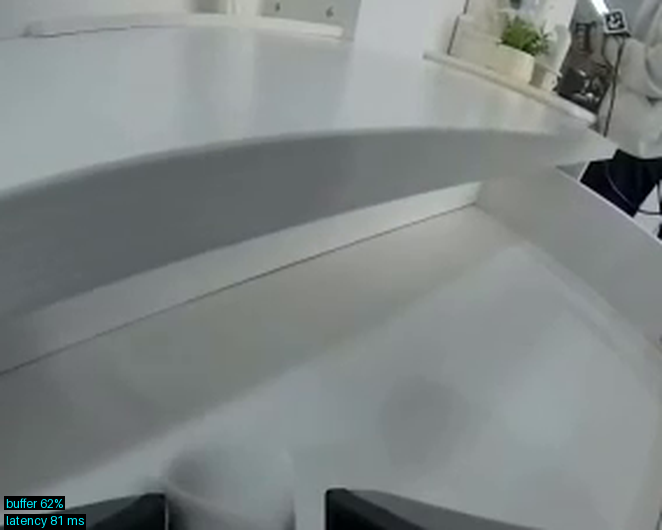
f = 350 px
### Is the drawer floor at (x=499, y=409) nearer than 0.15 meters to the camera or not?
No.

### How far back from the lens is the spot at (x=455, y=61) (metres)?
1.001 meters.

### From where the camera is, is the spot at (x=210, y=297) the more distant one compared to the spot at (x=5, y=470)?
Yes.

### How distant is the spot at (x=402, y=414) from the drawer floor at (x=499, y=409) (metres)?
0.065 meters.

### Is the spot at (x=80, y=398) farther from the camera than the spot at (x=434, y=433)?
No.

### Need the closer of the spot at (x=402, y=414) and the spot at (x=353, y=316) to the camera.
The spot at (x=402, y=414).

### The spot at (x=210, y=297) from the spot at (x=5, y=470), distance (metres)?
0.140 meters.

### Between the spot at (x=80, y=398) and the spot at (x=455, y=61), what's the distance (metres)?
1.193 meters.

